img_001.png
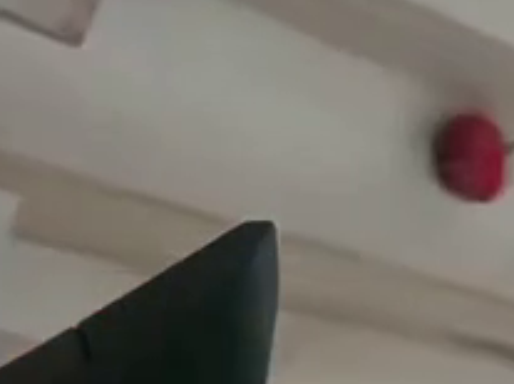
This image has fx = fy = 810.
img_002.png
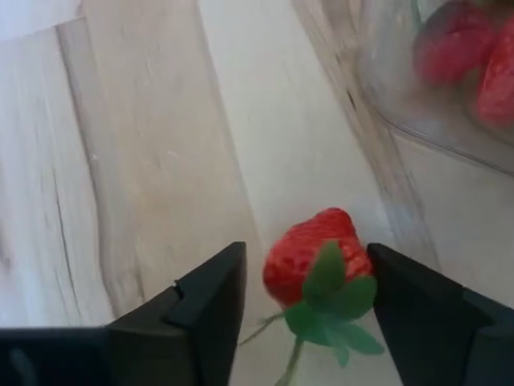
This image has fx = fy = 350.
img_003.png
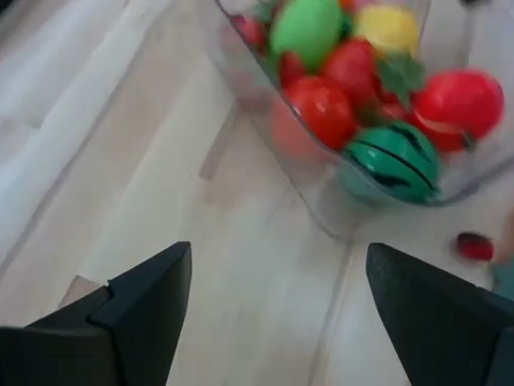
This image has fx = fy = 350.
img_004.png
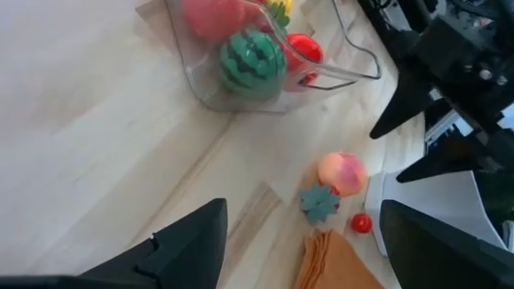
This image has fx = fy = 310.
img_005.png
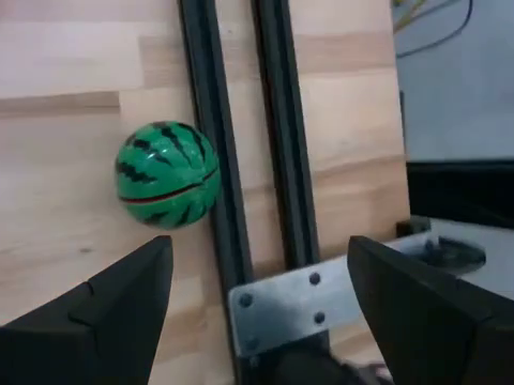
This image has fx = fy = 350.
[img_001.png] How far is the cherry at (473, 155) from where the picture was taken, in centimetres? 19.4cm
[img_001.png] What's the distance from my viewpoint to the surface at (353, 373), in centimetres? 25.6cm
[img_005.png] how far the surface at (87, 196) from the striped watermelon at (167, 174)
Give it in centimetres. 7.0cm
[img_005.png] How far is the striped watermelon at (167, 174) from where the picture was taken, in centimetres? 18.1cm
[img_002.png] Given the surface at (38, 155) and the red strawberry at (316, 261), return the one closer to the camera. the red strawberry at (316, 261)
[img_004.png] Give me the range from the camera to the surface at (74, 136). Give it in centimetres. 17.9cm
